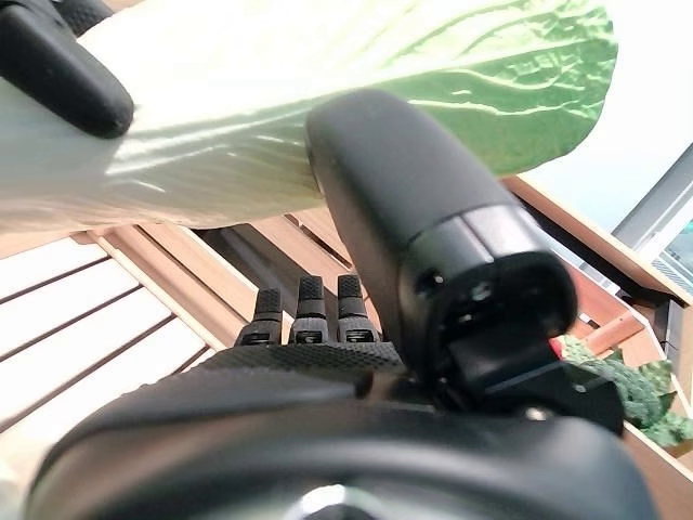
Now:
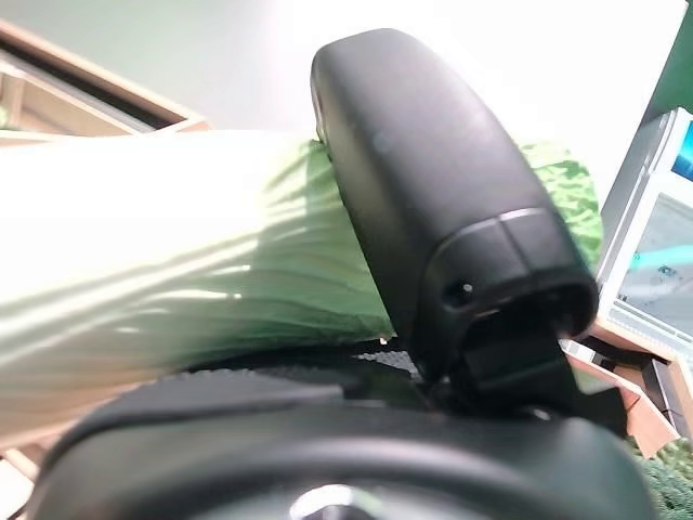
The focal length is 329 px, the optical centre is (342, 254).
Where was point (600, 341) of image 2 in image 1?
[627, 278]
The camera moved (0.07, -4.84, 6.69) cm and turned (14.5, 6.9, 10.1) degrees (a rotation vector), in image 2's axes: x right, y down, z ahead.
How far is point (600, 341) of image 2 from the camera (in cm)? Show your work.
Match in image 1: (627, 278)
Lens distortion: small
Without the rotation = (627, 278) rotated by (-14.5, -6.9, -10.1) degrees = (578, 313)
Disparity in y = 313 - 341 = -28 px
Pixels from centre = 313 - 254 = 59 px
Depth = (focal length · move down - pixels from centre · move ahead) / disparity = (329 · (-4.84) - 59 · 6.69) / (-28) = (-1592.36 - 394.71) / (-28) = -1987.07 / (-28) = 71.0 cm
